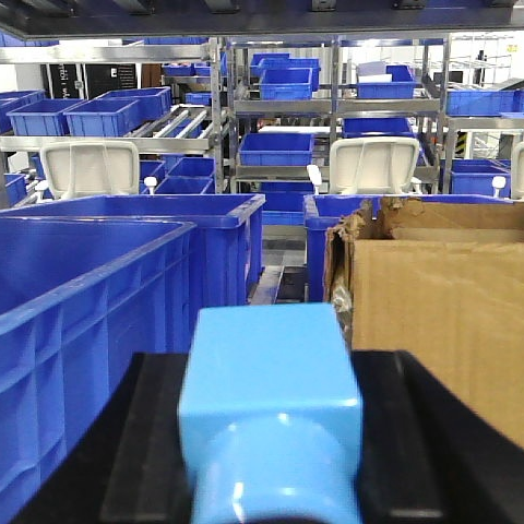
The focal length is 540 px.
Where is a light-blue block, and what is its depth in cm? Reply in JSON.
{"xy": [272, 406], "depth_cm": 8.5}
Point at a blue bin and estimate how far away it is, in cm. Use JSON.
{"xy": [39, 310], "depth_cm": 25.4}
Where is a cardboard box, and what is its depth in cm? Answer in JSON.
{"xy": [500, 294], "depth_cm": 29.8}
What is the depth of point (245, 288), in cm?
76.3
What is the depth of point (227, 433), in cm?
8.3
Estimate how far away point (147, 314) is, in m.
0.454
